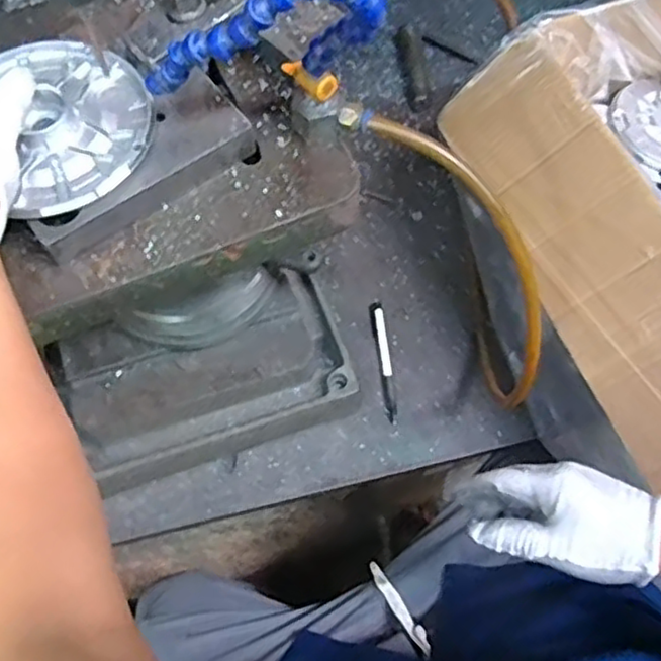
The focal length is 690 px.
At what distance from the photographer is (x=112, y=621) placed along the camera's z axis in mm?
283

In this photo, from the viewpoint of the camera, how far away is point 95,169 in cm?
43.8

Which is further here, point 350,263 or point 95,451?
point 350,263

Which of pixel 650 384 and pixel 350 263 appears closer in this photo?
pixel 650 384

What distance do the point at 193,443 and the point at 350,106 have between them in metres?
0.348

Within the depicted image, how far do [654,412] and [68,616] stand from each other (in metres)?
0.466

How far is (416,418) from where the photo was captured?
722mm

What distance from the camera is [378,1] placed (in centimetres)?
35.5

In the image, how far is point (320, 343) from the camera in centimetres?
72.1

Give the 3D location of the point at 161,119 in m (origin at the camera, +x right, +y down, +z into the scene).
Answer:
(-0.111, -0.137, 0.460)

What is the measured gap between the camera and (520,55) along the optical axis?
2.207ft

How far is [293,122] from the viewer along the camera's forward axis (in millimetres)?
479

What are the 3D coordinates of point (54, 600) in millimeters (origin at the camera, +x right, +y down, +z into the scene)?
(-110, 107, 270)

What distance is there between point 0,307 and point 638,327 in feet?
1.554

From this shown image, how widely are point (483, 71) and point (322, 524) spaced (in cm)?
71.3

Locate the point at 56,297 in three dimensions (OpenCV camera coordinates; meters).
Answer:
(-0.169, -0.020, 0.428)

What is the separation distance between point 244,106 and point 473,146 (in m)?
0.284

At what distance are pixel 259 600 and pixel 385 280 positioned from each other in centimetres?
37.2

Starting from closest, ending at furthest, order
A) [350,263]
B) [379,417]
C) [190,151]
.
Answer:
[190,151]
[379,417]
[350,263]

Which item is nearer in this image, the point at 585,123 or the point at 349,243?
the point at 585,123

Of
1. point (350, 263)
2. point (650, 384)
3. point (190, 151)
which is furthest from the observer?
point (350, 263)

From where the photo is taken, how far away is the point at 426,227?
816 millimetres

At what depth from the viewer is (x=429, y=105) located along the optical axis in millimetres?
919
